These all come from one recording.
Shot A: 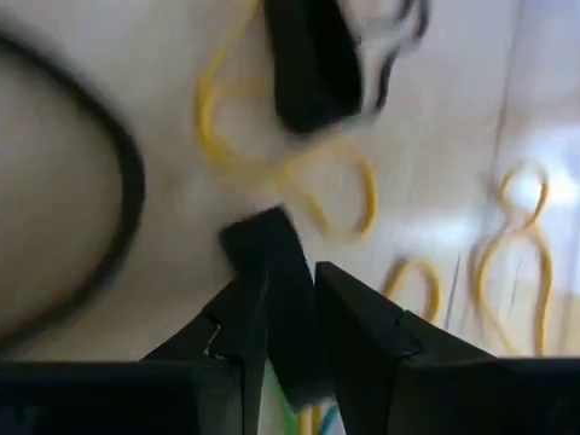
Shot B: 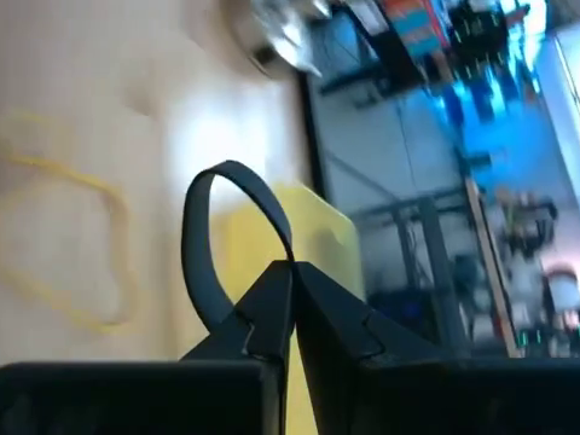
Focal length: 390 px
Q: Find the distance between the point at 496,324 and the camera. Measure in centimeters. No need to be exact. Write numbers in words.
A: two hundred eighty-one centimetres
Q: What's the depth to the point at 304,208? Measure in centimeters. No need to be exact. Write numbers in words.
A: thirty-three centimetres
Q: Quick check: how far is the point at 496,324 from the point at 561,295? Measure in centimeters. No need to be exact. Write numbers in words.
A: fifty-nine centimetres
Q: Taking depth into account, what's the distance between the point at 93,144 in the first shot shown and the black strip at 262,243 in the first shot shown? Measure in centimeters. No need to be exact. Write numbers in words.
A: five centimetres
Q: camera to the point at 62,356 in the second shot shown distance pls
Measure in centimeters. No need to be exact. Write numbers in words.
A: eighteen centimetres
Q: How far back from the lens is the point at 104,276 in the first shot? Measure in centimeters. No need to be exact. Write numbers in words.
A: nine centimetres
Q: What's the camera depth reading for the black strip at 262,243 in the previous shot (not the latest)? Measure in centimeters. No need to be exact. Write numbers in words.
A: eleven centimetres
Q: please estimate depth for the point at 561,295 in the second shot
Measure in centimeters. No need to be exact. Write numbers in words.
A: two hundred ninety-eight centimetres
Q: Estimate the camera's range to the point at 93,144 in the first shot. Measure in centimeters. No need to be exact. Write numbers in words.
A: nine centimetres
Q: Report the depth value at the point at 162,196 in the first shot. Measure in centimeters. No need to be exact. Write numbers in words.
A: ten centimetres
